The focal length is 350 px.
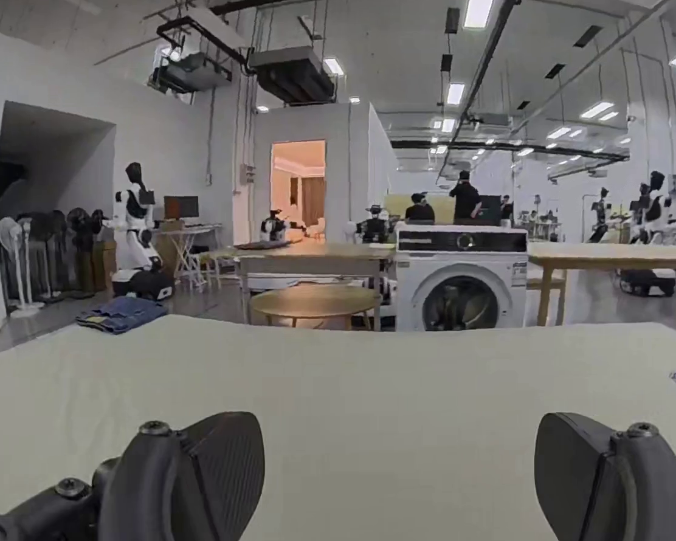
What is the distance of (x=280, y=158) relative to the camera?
683.7 centimetres

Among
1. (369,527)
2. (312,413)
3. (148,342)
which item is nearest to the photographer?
(369,527)

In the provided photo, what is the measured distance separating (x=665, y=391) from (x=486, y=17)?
444.2 cm

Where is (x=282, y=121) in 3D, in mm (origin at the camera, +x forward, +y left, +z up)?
(6420, 1175, 2903)

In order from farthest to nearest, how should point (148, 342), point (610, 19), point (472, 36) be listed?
point (472, 36), point (610, 19), point (148, 342)

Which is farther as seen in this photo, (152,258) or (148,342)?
(152,258)

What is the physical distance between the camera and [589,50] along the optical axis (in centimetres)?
554.0

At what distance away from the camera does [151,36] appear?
5.042 meters

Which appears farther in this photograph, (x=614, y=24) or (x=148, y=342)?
(x=614, y=24)

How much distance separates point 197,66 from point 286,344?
18.055 feet

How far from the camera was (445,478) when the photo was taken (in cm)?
38.0

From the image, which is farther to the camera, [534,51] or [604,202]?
[534,51]

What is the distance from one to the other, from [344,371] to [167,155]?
5.810 meters

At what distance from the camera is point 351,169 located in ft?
20.576

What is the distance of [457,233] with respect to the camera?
1.383 meters

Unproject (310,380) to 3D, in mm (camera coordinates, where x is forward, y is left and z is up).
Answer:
(698, 60, -227)

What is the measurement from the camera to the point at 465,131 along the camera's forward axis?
7.610m

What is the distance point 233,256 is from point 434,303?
3.244 feet

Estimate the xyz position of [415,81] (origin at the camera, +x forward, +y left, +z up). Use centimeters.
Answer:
(778.9, -182.8, 481.9)

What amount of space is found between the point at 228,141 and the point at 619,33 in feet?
26.763

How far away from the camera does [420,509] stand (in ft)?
1.092

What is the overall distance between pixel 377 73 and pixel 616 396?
29.927 feet

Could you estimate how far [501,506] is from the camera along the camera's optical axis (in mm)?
312
